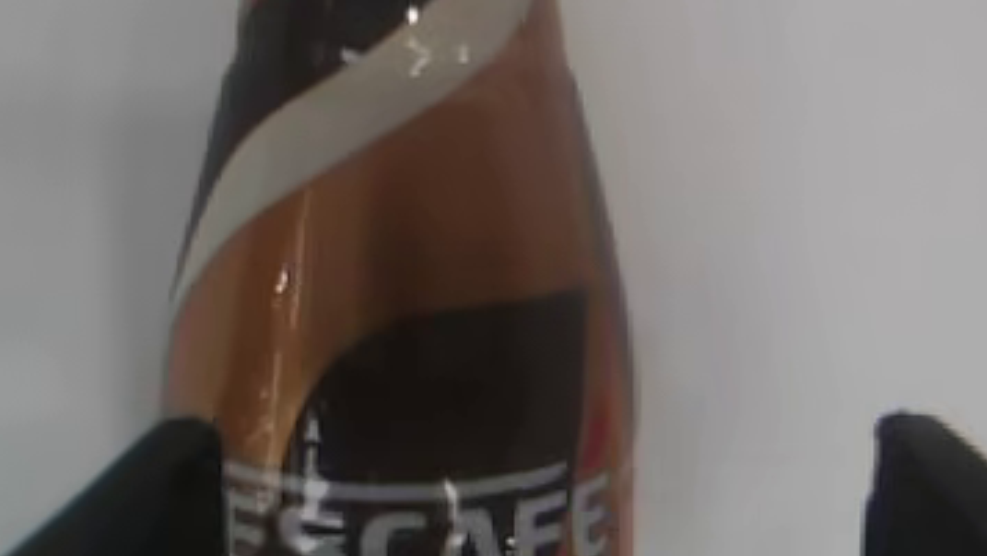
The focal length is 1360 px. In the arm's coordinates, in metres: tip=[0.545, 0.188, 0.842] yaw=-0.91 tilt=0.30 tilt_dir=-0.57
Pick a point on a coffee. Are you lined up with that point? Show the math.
Coffee: at (399, 369)
Where the gripper would land: (484, 405)
Gap right in the picture ≈ -0.008 m
Gap up in the picture ≈ 0.004 m
Picture right, in the arm's axes = (cos(yaw), sin(yaw)) = (cos(-0.91), sin(-0.91)) = (0.614, -0.790)
Picture up, in the arm's axes = (-sin(yaw), cos(yaw)) = (0.790, 0.614)
Move = gap right · picture right + gap up · picture up = -0.008 · (0.614, -0.790) + 0.004 · (0.790, 0.614) = (-0.002, 0.009) m
Target = tip + move = (0.545, 0.188) + (-0.002, 0.009) = (0.543, 0.197) m
Length of the move = √((-0.002)² + 0.009²) = 0.009 m
Lined up (within 0.02 m)? 0.009 < 0.02, so yes
